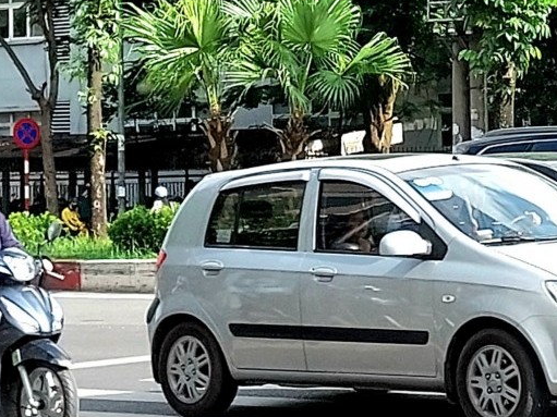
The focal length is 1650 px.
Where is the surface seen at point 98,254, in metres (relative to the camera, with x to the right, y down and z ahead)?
(-2.69, 0.68, 24.73)

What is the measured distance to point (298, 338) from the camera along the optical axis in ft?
34.5

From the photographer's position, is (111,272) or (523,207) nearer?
(523,207)

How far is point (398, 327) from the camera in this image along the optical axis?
9.94 metres

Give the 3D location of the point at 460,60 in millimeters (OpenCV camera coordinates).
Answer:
(2796, -2277, 25311)

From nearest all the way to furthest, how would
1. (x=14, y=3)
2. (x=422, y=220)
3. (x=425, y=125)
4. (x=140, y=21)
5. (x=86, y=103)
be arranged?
(x=422, y=220), (x=140, y=21), (x=86, y=103), (x=425, y=125), (x=14, y=3)

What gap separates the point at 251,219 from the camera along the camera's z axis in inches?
437

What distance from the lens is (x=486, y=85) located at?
26347mm

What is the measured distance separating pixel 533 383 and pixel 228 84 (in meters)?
14.2

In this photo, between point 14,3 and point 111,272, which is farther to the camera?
point 14,3

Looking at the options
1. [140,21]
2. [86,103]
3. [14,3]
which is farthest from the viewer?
[14,3]

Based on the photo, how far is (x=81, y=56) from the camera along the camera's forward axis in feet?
110

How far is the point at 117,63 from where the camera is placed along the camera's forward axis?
99.6 ft

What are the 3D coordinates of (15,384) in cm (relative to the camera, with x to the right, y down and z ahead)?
(-153, 103, 964)

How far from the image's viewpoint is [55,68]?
39891 mm

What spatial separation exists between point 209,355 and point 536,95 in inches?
1129

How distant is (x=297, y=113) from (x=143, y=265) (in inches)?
125

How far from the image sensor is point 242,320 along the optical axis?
10823 millimetres

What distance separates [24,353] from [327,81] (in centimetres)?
1350

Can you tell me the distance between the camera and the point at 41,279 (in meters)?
9.84

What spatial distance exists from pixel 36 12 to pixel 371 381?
1234 inches

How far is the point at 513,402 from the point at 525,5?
15176 mm

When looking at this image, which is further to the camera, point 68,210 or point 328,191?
point 68,210
